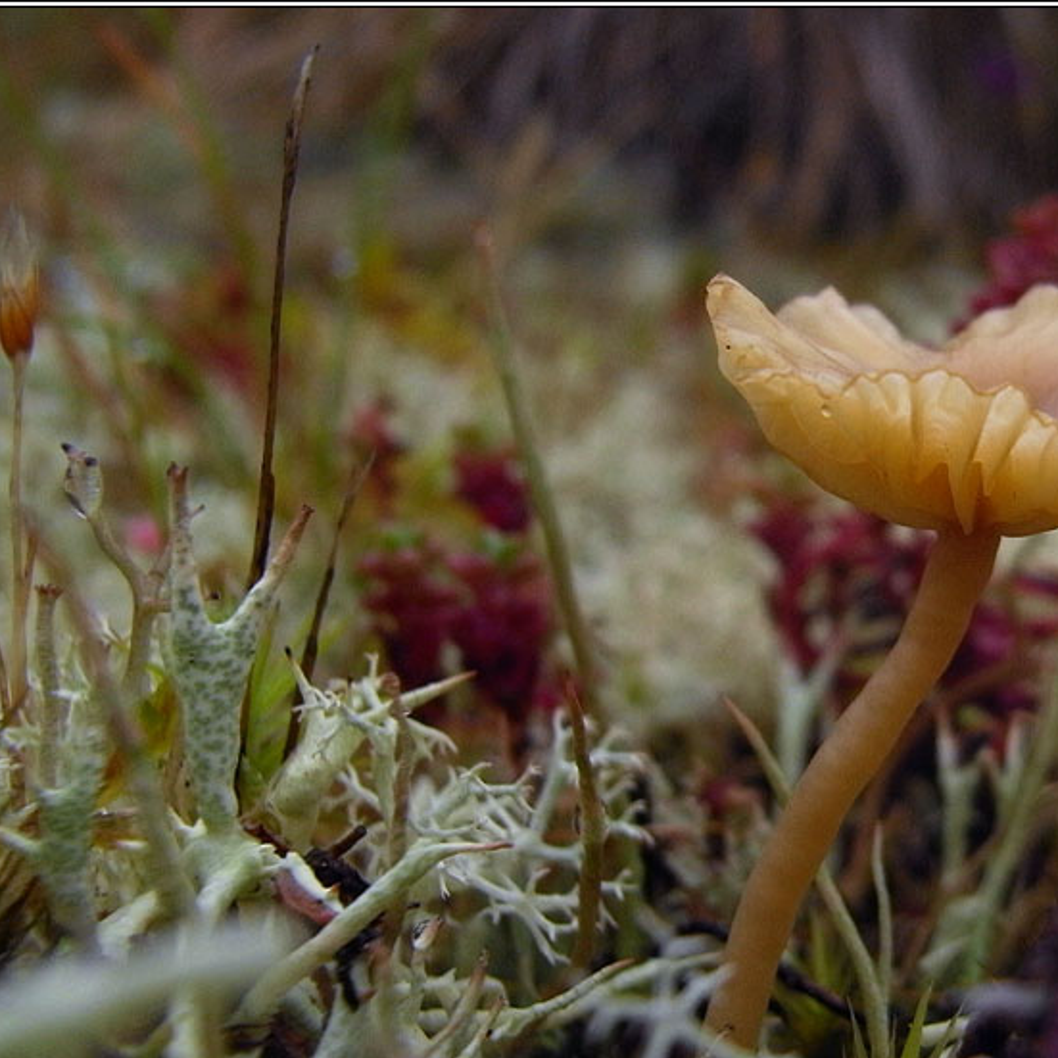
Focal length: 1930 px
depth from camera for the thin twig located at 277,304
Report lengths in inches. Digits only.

3

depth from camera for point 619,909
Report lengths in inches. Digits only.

3

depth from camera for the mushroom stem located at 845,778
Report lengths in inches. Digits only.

3

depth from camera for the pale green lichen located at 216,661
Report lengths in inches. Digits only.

3

